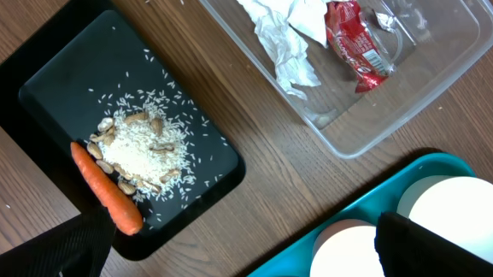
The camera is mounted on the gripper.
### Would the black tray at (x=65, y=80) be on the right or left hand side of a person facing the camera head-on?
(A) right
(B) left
(A)

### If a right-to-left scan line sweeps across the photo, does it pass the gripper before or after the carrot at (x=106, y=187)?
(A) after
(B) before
(B)

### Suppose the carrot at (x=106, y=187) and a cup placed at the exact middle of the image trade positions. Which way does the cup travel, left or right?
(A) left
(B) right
(A)

